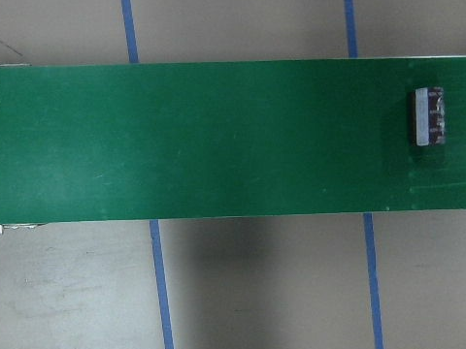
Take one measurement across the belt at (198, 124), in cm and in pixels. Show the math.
Physical span: about 15.0 cm
Edge pixels: (197, 63), (202, 217)
Span in pixels = sqrt((202 - 197)^2 + (217 - 63)^2) = 154 px
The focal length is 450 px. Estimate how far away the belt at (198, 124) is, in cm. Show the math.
Distance from the camera = focal length * physical span / span in pixels = 450 * 15.0 / 154 = 43.8 cm
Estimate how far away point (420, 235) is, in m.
0.514
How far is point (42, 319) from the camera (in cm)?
51.5
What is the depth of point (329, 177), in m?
0.441
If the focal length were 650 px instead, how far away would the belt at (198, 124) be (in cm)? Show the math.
Distance from the camera = focal length * physical span / span in pixels = 650 * 15.0 / 154 = 63.3 cm
